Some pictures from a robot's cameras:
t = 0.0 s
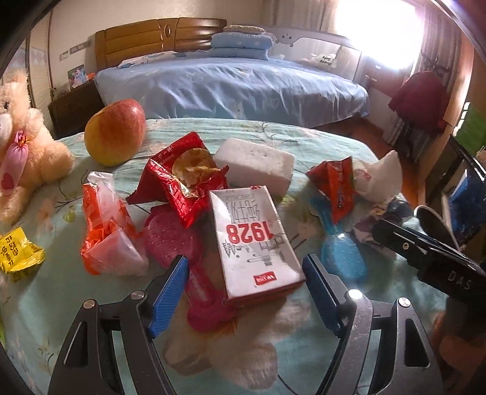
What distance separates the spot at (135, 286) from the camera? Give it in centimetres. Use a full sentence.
Relative to the camera, the spot at (135, 286) sits at a depth of 11.4 cm.
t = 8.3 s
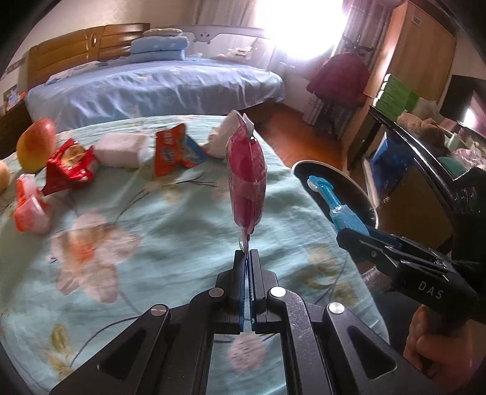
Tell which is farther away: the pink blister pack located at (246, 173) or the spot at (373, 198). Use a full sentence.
In this photo, of the pink blister pack located at (246, 173) and the spot at (373, 198), the more distant one is the spot at (373, 198).
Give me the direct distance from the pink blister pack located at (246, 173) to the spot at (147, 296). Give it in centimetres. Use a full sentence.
In the real scene, the pink blister pack located at (246, 173) and the spot at (147, 296) are separated by 12.0 cm, point to point.
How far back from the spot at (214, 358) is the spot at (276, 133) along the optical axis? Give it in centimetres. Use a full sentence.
The depth of the spot at (276, 133) exceeds that of the spot at (214, 358) by 148.5 cm.
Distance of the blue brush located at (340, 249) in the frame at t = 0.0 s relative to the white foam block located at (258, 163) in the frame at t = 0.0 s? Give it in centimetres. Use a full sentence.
The estimated distance from the blue brush located at (340, 249) in the frame at t = 0.0 s to the white foam block located at (258, 163) in the frame at t = 0.0 s is 10.6 cm.
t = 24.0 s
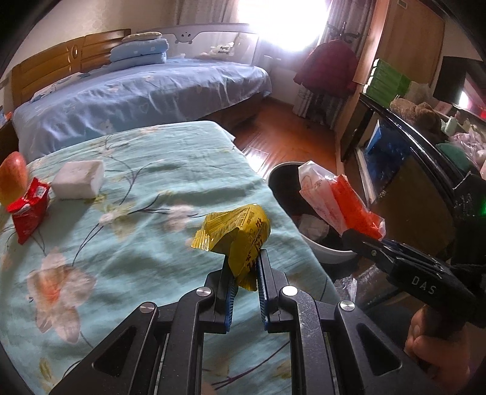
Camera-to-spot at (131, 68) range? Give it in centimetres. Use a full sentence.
Along the camera's viewing axis, the spot at (131, 68) is 92.5 cm out.
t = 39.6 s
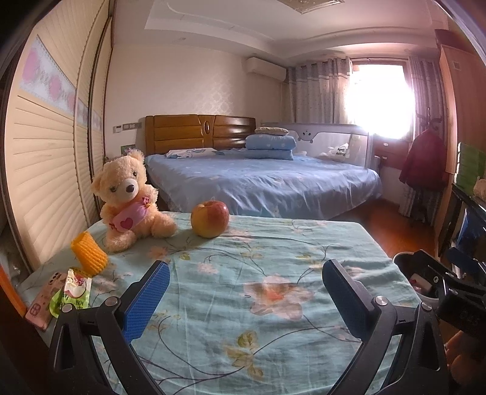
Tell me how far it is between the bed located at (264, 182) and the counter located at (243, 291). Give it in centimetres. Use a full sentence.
The distance of the bed located at (264, 182) from the counter located at (243, 291) is about 52.0 cm.
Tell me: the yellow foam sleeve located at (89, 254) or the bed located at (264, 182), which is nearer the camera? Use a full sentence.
Between the yellow foam sleeve located at (89, 254) and the bed located at (264, 182), the lens is nearest to the yellow foam sleeve.
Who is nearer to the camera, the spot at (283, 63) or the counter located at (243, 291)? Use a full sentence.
Between the spot at (283, 63) and the counter located at (243, 291), the one closer to the camera is the counter located at (243, 291).
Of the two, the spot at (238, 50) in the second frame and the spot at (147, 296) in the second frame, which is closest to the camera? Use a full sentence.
Between the spot at (238, 50) in the second frame and the spot at (147, 296) in the second frame, the one closer to the camera is the spot at (147, 296) in the second frame.
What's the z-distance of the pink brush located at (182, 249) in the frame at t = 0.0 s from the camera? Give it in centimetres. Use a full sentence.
The range from the camera to the pink brush located at (182, 249) in the frame at t = 0.0 s is 12.5 cm.
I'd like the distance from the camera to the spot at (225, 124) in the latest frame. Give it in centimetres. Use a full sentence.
The camera sees the spot at (225, 124) in the latest frame at a depth of 262.1 cm.
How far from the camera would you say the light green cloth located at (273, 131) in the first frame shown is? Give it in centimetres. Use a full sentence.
The camera is separated from the light green cloth located at (273, 131) in the first frame shown by 27.8 cm.
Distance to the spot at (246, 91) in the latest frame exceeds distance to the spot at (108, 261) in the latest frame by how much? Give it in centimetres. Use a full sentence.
From the camera, the spot at (246, 91) in the latest frame is more distant than the spot at (108, 261) in the latest frame by 239.7 cm.
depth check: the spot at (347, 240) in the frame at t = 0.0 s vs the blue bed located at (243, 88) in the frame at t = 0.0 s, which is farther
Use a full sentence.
Of the spot at (347, 240) in the frame at t = 0.0 s and the blue bed located at (243, 88) in the frame at t = 0.0 s, the more distant from the viewpoint is the blue bed located at (243, 88) in the frame at t = 0.0 s.
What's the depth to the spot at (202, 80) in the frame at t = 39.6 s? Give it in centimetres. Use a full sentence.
The z-distance from the camera to the spot at (202, 80) in the frame at t = 39.6 s is 224.6 cm.
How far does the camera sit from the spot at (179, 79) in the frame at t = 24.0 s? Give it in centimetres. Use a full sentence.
The spot at (179, 79) in the frame at t = 24.0 s has a depth from the camera of 56.5 cm.
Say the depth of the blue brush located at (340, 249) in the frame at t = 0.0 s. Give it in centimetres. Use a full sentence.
The blue brush located at (340, 249) in the frame at t = 0.0 s appears at a camera distance of 13.6 cm.
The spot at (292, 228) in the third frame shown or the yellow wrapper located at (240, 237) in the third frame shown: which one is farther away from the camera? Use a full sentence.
For the spot at (292, 228) in the third frame shown versus the yellow wrapper located at (240, 237) in the third frame shown, the deeper object is the spot at (292, 228) in the third frame shown.
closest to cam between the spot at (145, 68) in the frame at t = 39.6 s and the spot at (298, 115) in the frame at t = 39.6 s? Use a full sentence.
Comparing the spot at (145, 68) in the frame at t = 39.6 s with the spot at (298, 115) in the frame at t = 39.6 s, the nearer to the camera is the spot at (145, 68) in the frame at t = 39.6 s.
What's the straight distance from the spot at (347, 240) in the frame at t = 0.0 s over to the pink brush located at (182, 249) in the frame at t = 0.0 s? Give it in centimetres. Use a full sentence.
Going straight from the spot at (347, 240) in the frame at t = 0.0 s to the pink brush located at (182, 249) in the frame at t = 0.0 s covers 13.4 cm.
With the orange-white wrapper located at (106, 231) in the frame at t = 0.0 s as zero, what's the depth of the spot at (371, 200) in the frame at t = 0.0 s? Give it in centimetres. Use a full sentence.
Along the optical axis, the spot at (371, 200) in the frame at t = 0.0 s lies beyond the orange-white wrapper located at (106, 231) in the frame at t = 0.0 s by 8.3 cm.
